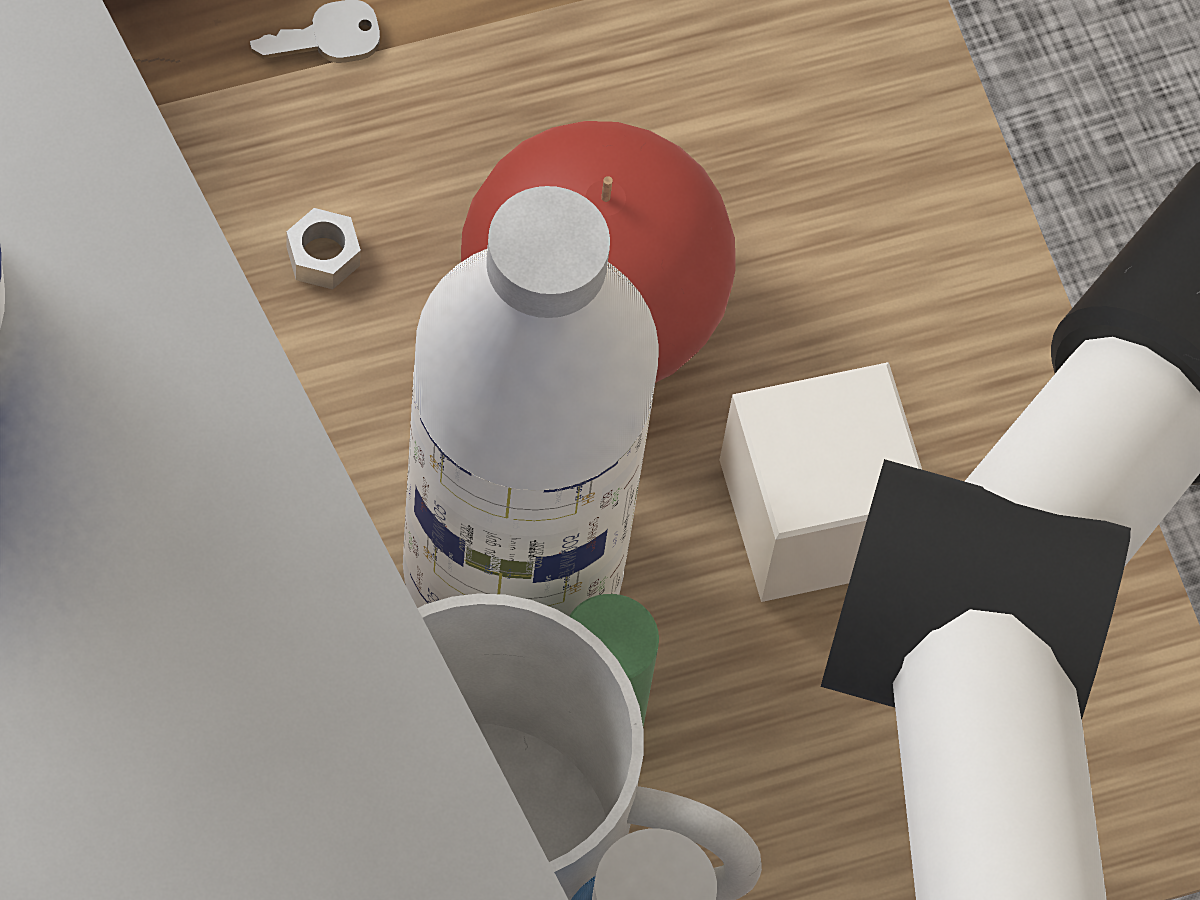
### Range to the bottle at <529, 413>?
About 1.20 m

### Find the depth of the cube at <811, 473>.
About 1.32 m

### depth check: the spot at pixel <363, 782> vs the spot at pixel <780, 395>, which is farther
The spot at pixel <780, 395>

